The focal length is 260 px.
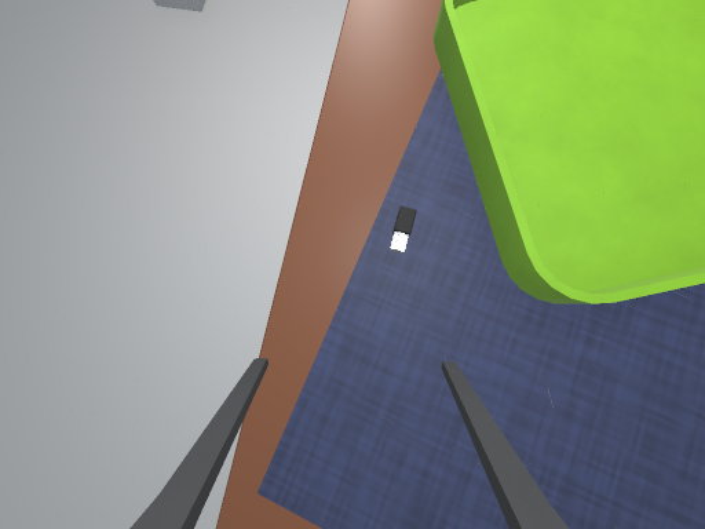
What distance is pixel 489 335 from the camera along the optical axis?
0.676 ft

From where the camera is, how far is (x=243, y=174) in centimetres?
123.5

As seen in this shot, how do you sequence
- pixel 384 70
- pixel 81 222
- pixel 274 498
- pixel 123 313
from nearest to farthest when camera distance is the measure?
1. pixel 274 498
2. pixel 384 70
3. pixel 123 313
4. pixel 81 222

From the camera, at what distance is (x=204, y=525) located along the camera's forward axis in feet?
3.31

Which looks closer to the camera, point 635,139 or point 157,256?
point 635,139

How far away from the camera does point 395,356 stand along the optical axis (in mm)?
207

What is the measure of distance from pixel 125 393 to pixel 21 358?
518 mm

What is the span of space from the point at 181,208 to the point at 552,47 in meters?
1.40

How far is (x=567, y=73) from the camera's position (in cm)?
23.5

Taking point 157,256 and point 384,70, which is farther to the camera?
point 157,256

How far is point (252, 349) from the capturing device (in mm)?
1106

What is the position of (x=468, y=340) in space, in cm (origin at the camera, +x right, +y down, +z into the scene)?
(9.2, 6.1, 20.6)

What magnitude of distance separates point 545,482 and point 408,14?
420 millimetres

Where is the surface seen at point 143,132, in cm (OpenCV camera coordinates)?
(-104.0, -65.5, 129.4)

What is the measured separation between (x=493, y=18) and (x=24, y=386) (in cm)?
194.4

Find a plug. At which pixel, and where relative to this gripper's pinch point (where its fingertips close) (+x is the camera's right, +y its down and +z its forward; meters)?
[402, 229], offset (0.039, -0.079, 0.075)

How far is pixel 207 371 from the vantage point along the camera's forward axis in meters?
1.10

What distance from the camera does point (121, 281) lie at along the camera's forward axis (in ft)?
3.87

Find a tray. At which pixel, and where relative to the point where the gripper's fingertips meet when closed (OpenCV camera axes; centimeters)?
(584,139), offset (20.0, -15.8, 9.1)
